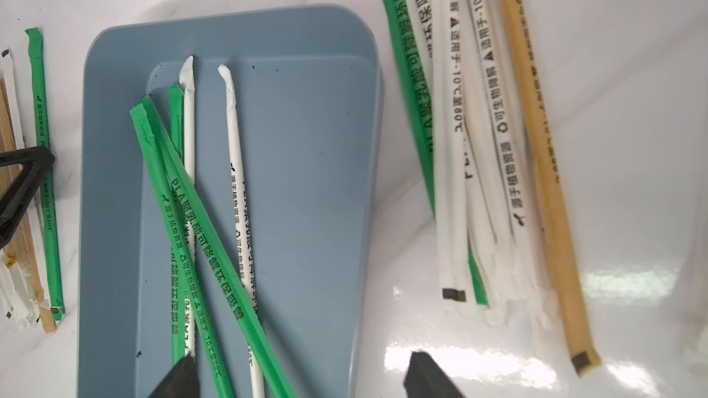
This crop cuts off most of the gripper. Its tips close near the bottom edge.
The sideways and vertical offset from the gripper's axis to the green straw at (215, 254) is 5.5 cm to the left and 3.5 cm down.
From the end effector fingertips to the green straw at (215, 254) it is 12.5 cm.
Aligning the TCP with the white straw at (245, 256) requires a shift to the left.
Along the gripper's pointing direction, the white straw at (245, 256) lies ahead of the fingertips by 10.5 cm.
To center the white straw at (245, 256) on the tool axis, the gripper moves 3.6 cm to the left and 3.5 cm down.
